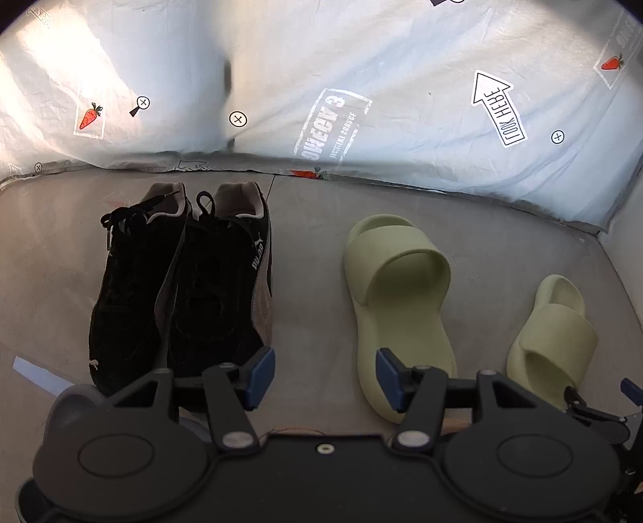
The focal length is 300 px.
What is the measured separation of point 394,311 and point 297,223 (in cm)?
18.8

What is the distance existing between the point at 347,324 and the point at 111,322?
0.804ft

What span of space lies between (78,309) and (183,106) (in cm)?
35.5

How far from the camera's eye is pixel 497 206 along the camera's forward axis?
1.708 ft

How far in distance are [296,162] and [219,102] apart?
0.558ft

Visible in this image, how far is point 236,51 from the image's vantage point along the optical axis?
13.03 inches

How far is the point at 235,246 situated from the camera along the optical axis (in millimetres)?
265

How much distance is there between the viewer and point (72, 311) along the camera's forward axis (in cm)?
27.7

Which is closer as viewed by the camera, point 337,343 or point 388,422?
point 388,422

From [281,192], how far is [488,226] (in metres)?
0.358

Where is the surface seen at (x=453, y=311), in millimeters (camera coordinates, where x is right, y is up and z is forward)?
(157, -43, 349)

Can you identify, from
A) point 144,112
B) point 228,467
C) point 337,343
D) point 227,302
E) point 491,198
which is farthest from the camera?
point 491,198

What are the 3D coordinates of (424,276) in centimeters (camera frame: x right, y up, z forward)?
(10.6, 0.1, 31.9)

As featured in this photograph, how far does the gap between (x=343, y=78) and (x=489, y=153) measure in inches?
10.64

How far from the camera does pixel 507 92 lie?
1.086 feet

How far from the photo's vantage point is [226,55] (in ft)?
1.099

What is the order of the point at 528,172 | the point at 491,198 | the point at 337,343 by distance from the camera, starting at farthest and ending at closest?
the point at 491,198, the point at 528,172, the point at 337,343

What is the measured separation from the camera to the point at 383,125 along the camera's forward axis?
42.2 cm

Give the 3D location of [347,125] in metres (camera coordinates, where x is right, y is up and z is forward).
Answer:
(0.031, 0.240, 0.431)

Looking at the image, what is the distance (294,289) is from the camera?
0.344m

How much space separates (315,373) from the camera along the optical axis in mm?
284

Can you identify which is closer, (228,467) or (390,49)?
(228,467)

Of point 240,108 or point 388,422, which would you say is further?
point 240,108
